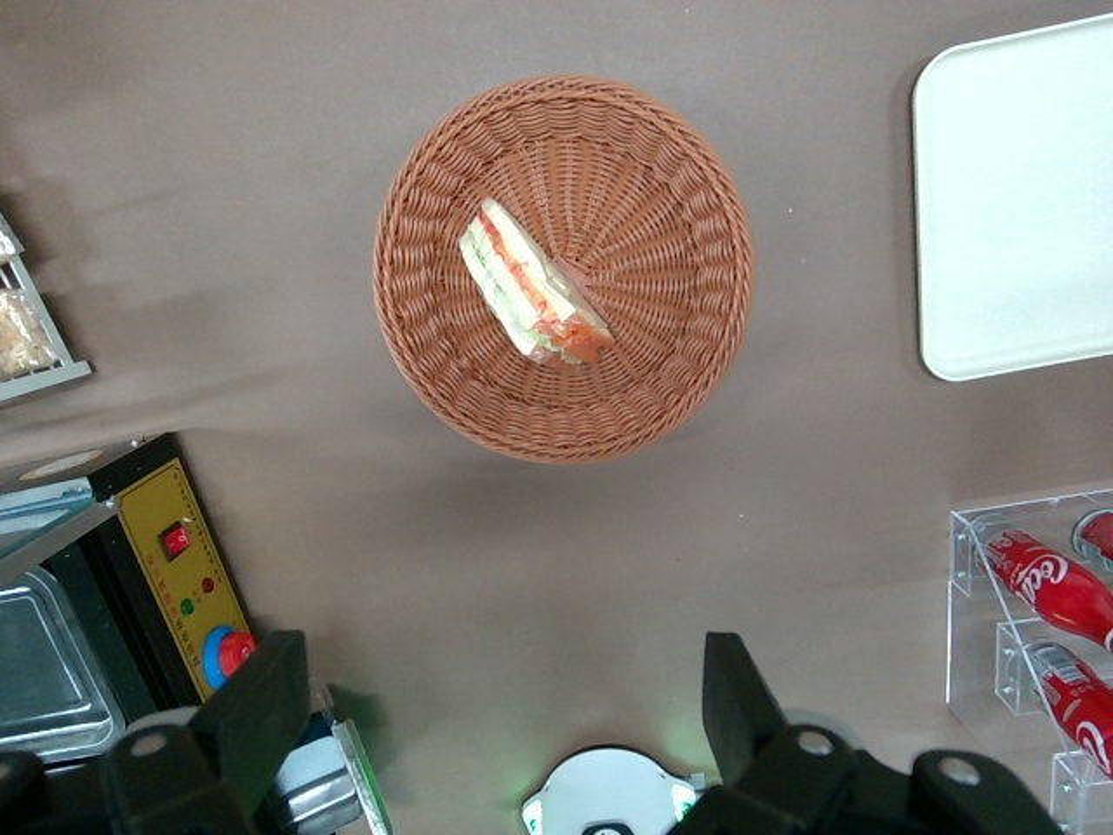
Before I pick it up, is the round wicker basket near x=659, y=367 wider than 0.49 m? no
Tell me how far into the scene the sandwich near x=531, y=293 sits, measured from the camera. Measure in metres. Looks like 0.469 m.
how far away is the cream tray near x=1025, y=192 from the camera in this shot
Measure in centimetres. The depth is 54.3 cm.
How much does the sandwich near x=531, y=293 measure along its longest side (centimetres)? Probably 14.3 cm.
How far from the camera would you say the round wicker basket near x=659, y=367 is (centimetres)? About 57.8 cm from the camera.
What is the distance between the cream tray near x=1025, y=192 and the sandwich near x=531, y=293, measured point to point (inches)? About 16.3 in, straight-line.
